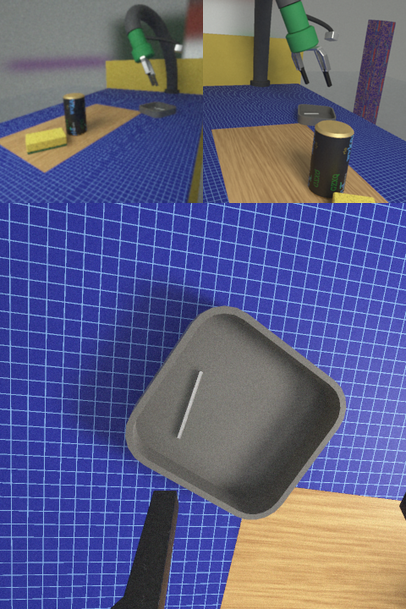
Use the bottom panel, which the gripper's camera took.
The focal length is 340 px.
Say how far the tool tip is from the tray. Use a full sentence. The straight-line distance between the gripper tips and the tray is 10.8 centimeters.
